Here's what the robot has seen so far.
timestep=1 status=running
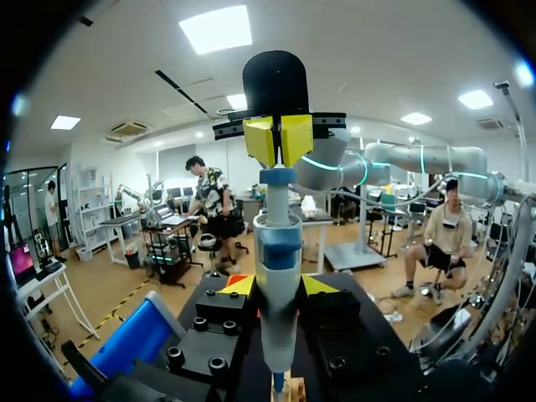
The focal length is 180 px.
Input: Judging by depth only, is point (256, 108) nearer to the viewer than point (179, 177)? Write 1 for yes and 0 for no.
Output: 1
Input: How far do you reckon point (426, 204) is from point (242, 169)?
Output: 4.77 m
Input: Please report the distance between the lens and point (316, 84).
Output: 2.20 m
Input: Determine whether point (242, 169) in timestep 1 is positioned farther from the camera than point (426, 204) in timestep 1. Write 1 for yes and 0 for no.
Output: 1
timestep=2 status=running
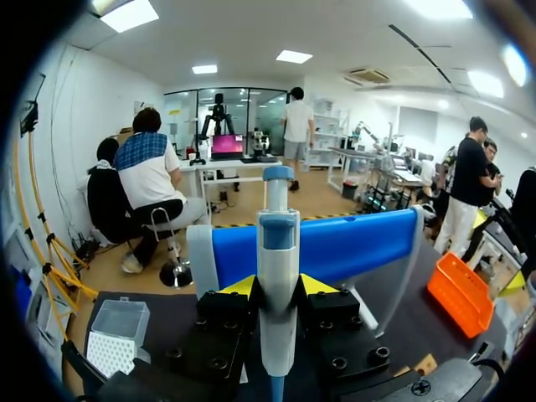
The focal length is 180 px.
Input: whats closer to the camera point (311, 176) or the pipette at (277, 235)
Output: the pipette at (277, 235)
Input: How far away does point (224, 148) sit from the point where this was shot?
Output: 1.78 m
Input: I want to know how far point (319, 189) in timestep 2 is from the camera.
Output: 3.12 m
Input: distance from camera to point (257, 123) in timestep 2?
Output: 5.04 m
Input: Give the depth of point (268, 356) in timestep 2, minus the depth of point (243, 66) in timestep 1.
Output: -1.55 m
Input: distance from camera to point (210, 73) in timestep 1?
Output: 1.68 m
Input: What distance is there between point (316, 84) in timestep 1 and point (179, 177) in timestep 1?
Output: 4.93 m
